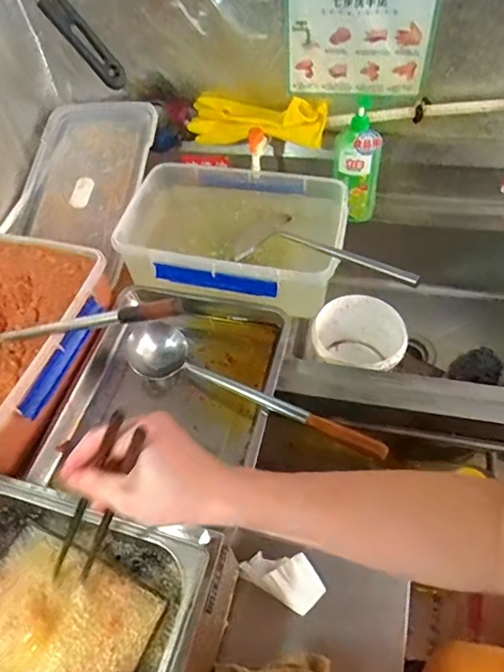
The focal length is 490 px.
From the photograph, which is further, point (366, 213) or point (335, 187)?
point (366, 213)

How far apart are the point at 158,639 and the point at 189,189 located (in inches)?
31.42

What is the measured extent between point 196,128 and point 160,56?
0.154 meters

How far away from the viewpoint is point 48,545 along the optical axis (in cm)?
56.4

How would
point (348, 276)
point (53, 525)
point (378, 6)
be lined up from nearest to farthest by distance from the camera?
point (53, 525), point (378, 6), point (348, 276)

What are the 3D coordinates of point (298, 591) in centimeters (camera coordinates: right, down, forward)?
(6.2, 34.2, 65.1)

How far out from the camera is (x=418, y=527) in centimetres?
37.1

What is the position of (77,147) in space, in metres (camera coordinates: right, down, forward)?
(-0.365, -0.393, 1.016)

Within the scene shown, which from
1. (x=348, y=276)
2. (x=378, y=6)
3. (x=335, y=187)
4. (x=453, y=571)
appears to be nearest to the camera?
(x=453, y=571)

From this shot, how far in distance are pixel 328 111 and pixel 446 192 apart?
11.92 inches

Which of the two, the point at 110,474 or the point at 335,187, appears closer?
the point at 110,474

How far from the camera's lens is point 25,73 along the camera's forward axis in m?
0.965

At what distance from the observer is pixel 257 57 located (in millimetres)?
917

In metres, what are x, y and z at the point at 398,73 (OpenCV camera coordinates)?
(0.266, -0.474, 0.880)

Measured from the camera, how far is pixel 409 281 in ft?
2.511

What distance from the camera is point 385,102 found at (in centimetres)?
90.4

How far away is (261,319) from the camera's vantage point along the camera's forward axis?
924mm

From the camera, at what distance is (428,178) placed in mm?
1030

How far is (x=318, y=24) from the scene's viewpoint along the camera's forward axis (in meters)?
0.842

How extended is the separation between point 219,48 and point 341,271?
0.557 metres

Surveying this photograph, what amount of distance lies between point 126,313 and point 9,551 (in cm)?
32.5

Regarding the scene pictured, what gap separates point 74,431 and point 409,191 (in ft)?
2.724

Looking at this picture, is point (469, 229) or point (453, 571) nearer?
point (453, 571)
